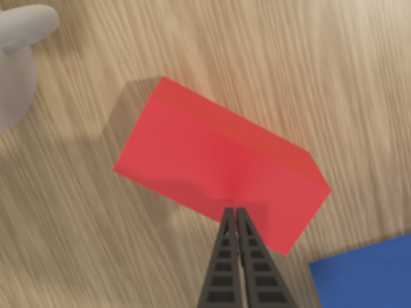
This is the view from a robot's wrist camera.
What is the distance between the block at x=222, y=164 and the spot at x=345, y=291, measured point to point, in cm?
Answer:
10.0
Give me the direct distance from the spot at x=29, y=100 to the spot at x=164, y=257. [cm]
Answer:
11.7
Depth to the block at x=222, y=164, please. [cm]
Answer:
17.6
